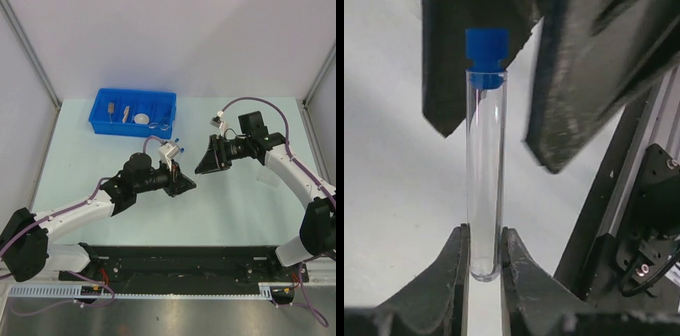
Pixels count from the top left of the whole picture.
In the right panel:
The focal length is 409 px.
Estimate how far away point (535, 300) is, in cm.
8.1
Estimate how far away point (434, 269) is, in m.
0.102
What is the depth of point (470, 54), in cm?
12.5
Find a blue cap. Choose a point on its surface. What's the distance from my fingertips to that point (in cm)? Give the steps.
Where the fingertips would meet: pixel (485, 236), depth: about 14.9 cm
Blue cap: pixel (487, 47), depth: about 12.1 cm
Ahead = object depth - fingertip depth = 12.1 - 14.9 = -2.8 cm
Right of the fingertips: about 0.1 cm
Down from the fingertips: about -6.0 cm
Straight-line distance = sqrt(ahead^2 + right^2 + down^2) = sqrt((-2.8)^2 + 0.1^2 + (-6.0)^2) = 6.6 cm
